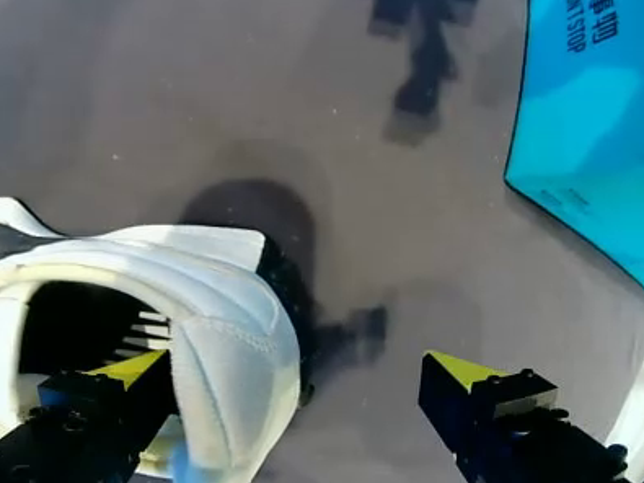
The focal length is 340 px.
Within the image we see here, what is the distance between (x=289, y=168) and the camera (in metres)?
0.17

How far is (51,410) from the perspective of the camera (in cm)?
5.2

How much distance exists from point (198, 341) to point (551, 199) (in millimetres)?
207

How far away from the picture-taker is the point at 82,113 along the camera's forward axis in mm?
148

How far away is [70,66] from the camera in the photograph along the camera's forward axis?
143 millimetres

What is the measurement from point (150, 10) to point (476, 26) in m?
0.21

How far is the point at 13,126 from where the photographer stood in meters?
0.14

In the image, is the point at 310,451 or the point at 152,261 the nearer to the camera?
the point at 152,261

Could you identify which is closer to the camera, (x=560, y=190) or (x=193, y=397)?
(x=193, y=397)

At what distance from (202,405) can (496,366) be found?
0.676 ft

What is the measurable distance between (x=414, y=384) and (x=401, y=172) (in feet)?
0.41

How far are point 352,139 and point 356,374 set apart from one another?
129 millimetres

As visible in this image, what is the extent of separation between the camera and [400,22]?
6.90 inches

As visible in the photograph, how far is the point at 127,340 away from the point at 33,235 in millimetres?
78

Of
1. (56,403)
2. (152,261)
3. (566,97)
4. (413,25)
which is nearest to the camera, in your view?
(56,403)

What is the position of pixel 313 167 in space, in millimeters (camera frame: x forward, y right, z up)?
(173, -4, 38)

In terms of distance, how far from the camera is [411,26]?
177 mm

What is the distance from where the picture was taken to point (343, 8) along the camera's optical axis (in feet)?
0.55

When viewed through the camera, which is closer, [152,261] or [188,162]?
[152,261]

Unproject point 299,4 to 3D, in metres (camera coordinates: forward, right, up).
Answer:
(0.165, -0.011, 0.137)

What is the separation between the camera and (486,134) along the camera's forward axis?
0.621 ft

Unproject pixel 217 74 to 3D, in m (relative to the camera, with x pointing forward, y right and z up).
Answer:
(0.160, -0.054, 0.089)

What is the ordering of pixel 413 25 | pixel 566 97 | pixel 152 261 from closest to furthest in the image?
pixel 152 261 → pixel 566 97 → pixel 413 25
